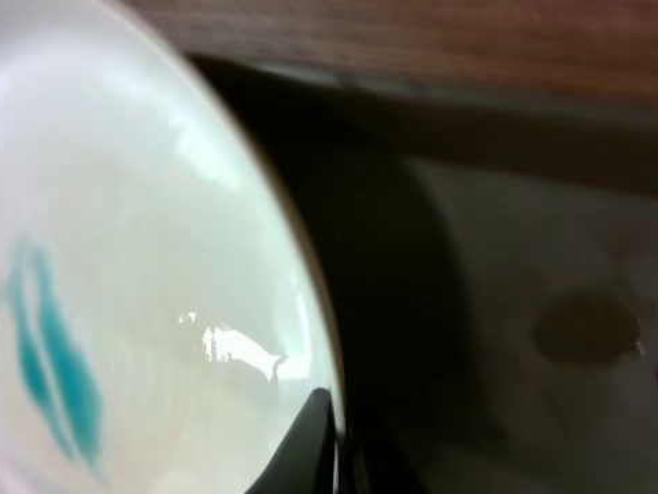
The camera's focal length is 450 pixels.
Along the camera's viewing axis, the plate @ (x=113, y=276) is 13.1 centimeters out.
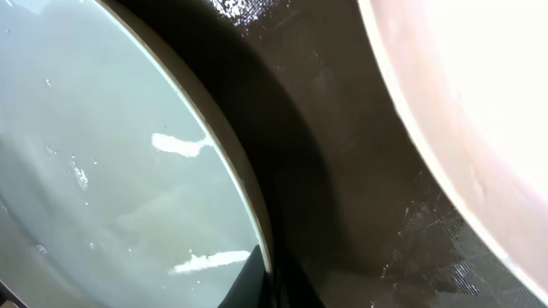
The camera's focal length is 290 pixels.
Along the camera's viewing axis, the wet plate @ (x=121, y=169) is 11.3 centimeters out.
